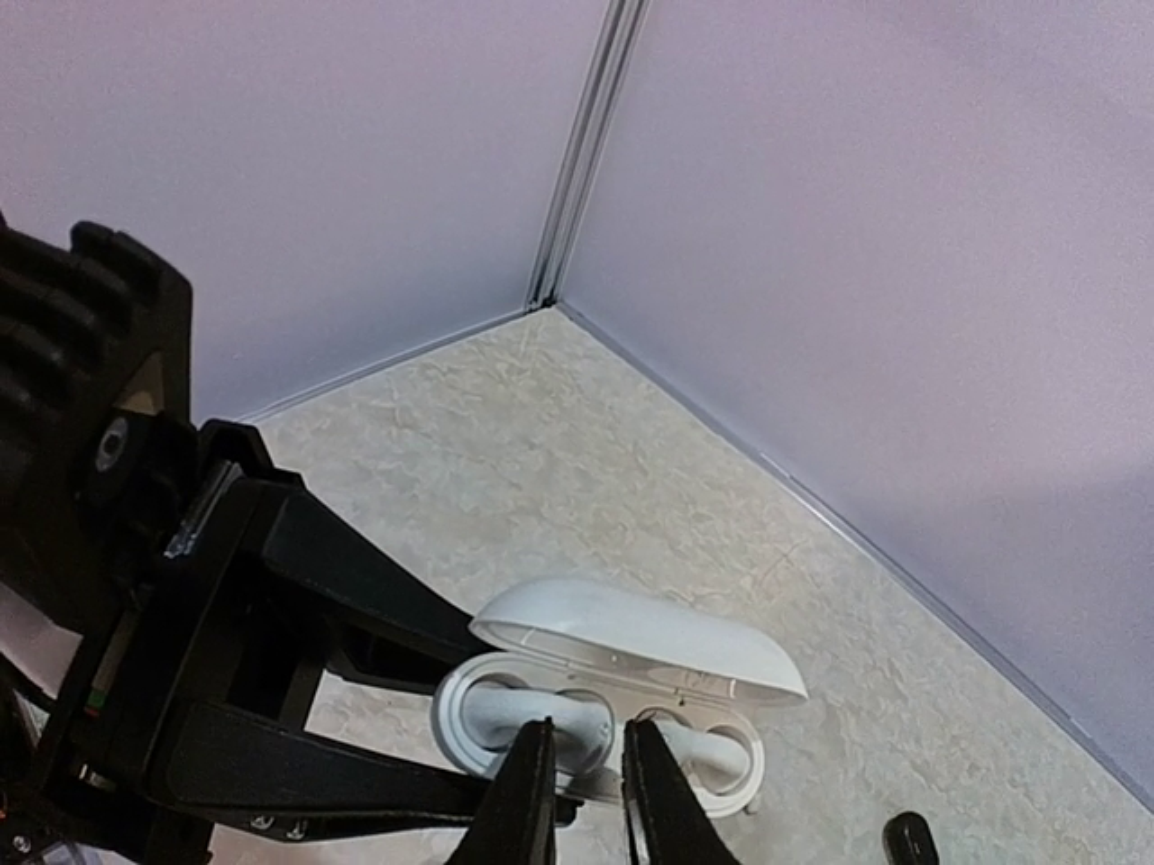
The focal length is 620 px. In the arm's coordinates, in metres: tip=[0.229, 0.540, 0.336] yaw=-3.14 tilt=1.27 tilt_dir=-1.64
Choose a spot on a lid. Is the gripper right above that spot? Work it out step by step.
Lid: pixel (595, 626)
Where the gripper would land: (581, 753)
Gap right in the picture ≈ 0.001 m
Gap up in the picture ≈ 0.022 m
Picture right, in the arm's axes = (cos(yaw), sin(yaw)) = (cos(-3.14), sin(-3.14)) = (-1.000, -0.002)
Picture up, in the arm's axes = (-sin(yaw), cos(yaw)) = (0.002, -1.000)
Move = gap right * picture right + gap up * picture up = 0.001 * (-1.000, -0.002) + 0.022 * (0.002, -1.000) = (-0.001, -0.022) m
New position = tip + move = (0.229, 0.540) + (-0.001, -0.022) = (0.228, 0.518) m
Length of the move = sqrt((-0.001)^2 + (-0.022)^2) = 0.022 m
Lined up (within 0.02 m)? 0.022 >= 0.02, so no
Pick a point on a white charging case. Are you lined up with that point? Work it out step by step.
White charging case: pixel (642, 656)
Where the gripper would land: (581, 753)
Gap right in the picture ≈ 0.010 m
Gap up in the picture ≈ 0.017 m
Picture right, in the arm's axes = (cos(yaw), sin(yaw)) = (cos(-3.14), sin(-3.14)) = (-1.000, -0.002)
Picture up, in the arm's axes = (-sin(yaw), cos(yaw)) = (0.002, -1.000)
Move = gap right * picture right + gap up * picture up = 0.010 * (-1.000, -0.002) + 0.017 * (0.002, -1.000) = (-0.010, -0.017) m
New position = tip + move = (0.229, 0.540) + (-0.010, -0.017) = (0.219, 0.523) m
Length of the move = sqrt((-0.010)^2 + (-0.017)^2) = 0.01972 m
Lined up (within 0.02 m)? 0.01972 < 0.02, so yes
